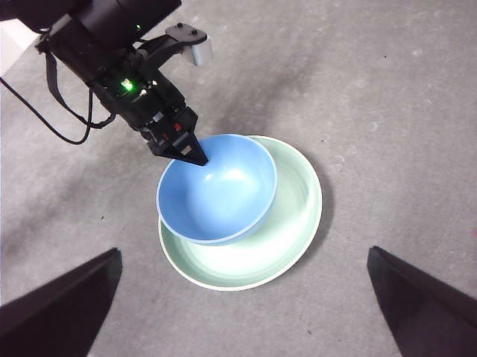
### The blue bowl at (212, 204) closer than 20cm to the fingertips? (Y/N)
N.

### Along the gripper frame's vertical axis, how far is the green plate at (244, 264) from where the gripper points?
15.8cm down.

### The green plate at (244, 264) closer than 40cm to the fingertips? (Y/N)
Y.

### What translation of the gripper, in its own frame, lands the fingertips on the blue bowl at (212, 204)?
4.0cm left; 11.0cm down; 27.3cm forward.

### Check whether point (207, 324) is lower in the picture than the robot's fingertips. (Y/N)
Y.

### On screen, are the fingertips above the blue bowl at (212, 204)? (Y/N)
N.

